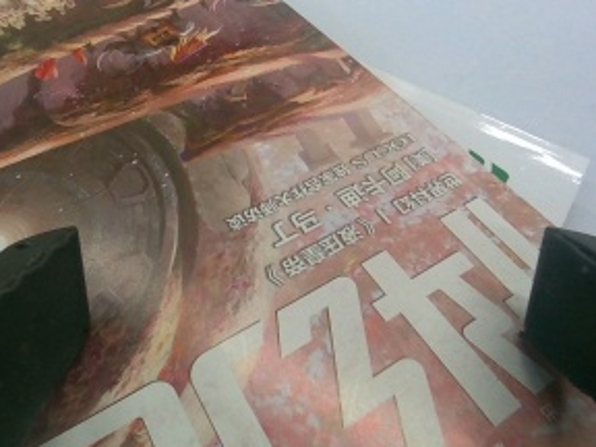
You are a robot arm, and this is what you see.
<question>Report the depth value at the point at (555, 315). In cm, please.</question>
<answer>About 7.9 centimetres</answer>
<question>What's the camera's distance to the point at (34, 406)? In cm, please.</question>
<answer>About 6.5 centimetres</answer>
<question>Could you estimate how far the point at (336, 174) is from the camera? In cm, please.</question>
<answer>About 12.1 centimetres</answer>
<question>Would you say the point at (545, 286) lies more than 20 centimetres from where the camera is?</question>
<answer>No</answer>
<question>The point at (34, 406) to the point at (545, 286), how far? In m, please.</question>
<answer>About 0.086 metres</answer>
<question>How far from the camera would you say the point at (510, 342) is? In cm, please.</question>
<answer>About 9.7 centimetres</answer>
